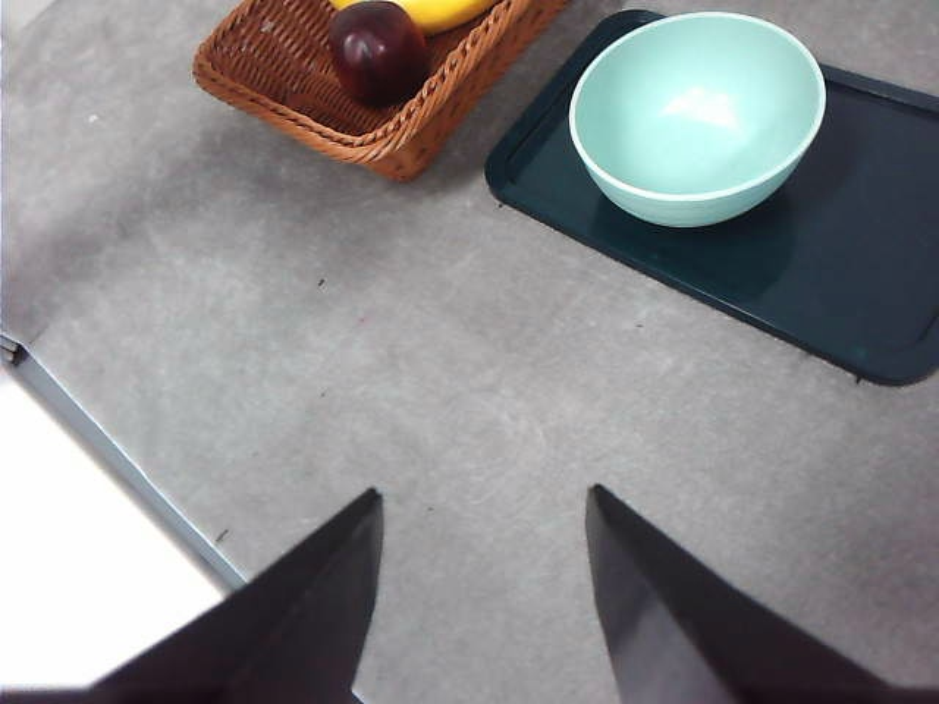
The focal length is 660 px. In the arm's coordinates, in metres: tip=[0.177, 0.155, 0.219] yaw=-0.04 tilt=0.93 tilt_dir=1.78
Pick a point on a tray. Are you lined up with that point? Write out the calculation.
Tray: pixel (837, 280)
Where the gripper would land if it went straight down: (618, 635)
Error right in the picture ≈ 0.122 m
Error up in the picture ≈ 0.159 m
Picture right, in the arm's axes = (cos(yaw), sin(yaw)) = (cos(-0.04), sin(-0.04)) = (0.999, -0.040)
Picture up, in the arm's axes = (-sin(yaw), cos(yaw)) = (0.040, 0.999)
Move = error right · picture right + error up · picture up = 0.122 · (0.999, -0.040) + 0.159 · (0.040, 0.999) = (0.128, 0.154) m
Goal = tip + move = (0.177, 0.155) + (0.128, 0.154) = (0.305, 0.309) m
Length of the move = √(0.128² + 0.154²) = 0.200 m
Lined up (within 0.02 m)? 0.200 ≥ 0.02, so no
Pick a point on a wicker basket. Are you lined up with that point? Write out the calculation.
Wicker basket: pixel (295, 81)
Where the gripper would land if it went straight down: (618, 635)
Error right in the picture ≈ -0.194 m
Error up in the picture ≈ 0.372 m
Picture right, in the arm's axes = (cos(yaw), sin(yaw)) = (cos(-0.04), sin(-0.04)) = (0.999, -0.040)
Picture up, in the arm's axes = (-sin(yaw), cos(yaw)) = (0.040, 0.999)
Move = error right · picture right + error up · picture up = -0.194 · (0.999, -0.040) + 0.372 · (0.040, 0.999) = (-0.179, 0.379) m
Goal = tip + move = (0.177, 0.155) + (-0.179, 0.379) = (-0.002, 0.534) m
Length of the move = √((-0.179)² + 0.379²) = 0.419 m
Lined up (within 0.02 m)? 0.419 ≥ 0.02, so no
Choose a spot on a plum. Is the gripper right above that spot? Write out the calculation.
Plum: pixel (377, 49)
Where the gripper would land if it went straight down: (618, 635)
Error right in the picture ≈ -0.108 m
Error up in the picture ≈ 0.327 m
Picture right, in the arm's axes = (cos(yaw), sin(yaw)) = (cos(-0.04), sin(-0.04)) = (0.999, -0.040)
Picture up, in the arm's axes = (-sin(yaw), cos(yaw)) = (0.040, 0.999)
Move = error right · picture right + error up · picture up = -0.108 · (0.999, -0.040) + 0.327 · (0.040, 0.999) = (-0.095, 0.331) m
Goal = tip + move = (0.177, 0.155) + (-0.095, 0.331) = (0.082, 0.486) m
Length of the move = √((-0.095)² + 0.331²) = 0.344 m
Lined up (within 0.02 m)? 0.344 ≥ 0.02, so no
